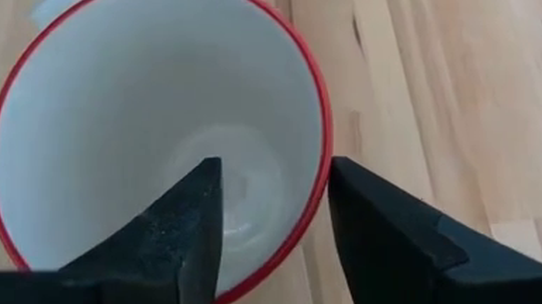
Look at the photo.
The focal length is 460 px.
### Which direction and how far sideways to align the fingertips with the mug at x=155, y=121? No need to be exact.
4 cm to the left.

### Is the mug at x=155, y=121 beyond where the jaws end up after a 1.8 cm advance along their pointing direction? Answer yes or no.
Yes.

